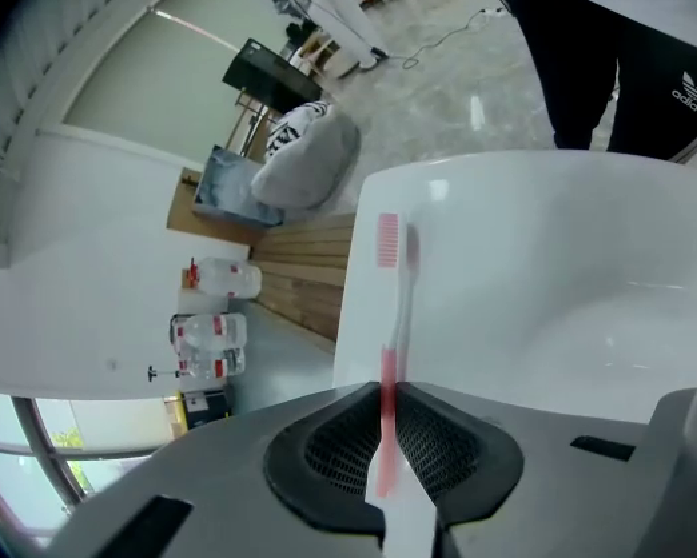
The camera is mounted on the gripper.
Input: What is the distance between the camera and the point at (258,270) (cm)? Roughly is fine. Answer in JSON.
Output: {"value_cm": 161}
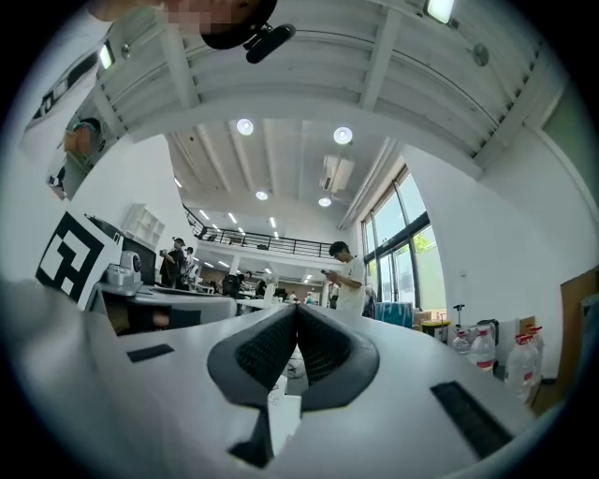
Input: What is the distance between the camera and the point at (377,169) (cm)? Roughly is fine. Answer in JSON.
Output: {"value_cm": 371}
